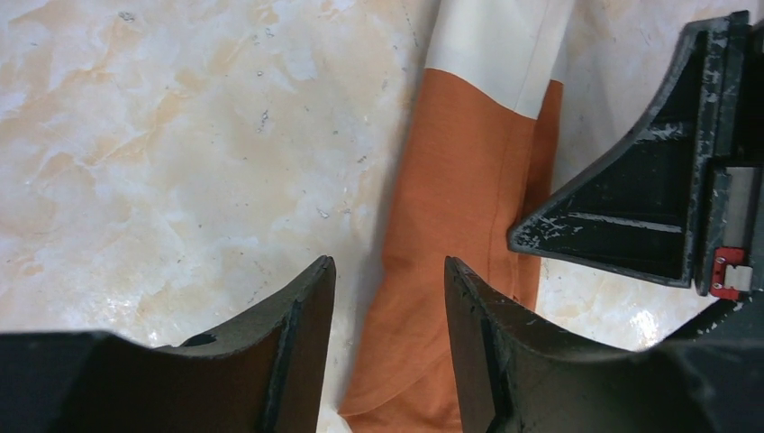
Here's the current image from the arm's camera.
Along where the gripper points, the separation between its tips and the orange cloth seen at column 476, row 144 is 7.0 cm.
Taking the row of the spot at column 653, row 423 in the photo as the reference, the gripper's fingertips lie above it.
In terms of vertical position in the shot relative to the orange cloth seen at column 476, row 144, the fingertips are further down.
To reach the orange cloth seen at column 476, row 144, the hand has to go right.
